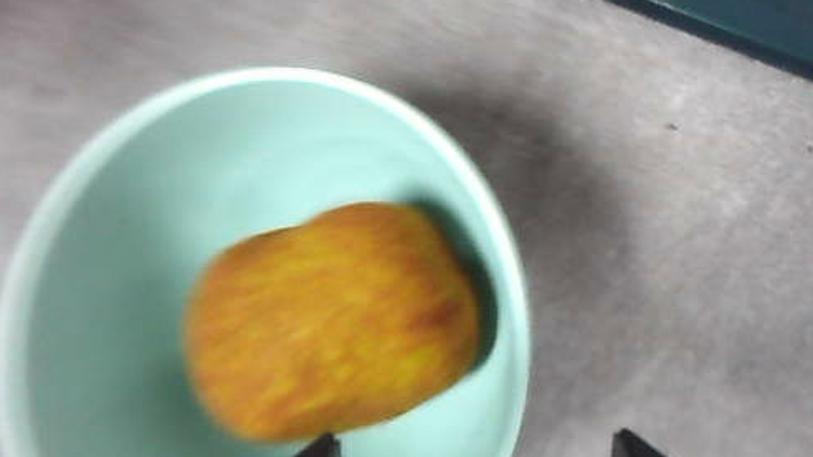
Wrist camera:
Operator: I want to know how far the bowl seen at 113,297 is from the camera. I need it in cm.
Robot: 18.8 cm
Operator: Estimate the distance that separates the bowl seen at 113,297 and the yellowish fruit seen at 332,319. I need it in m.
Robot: 0.065 m
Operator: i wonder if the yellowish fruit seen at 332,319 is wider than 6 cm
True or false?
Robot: false
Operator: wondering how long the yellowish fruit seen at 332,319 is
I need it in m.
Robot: 0.069 m
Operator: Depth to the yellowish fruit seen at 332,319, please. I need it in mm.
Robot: 162 mm
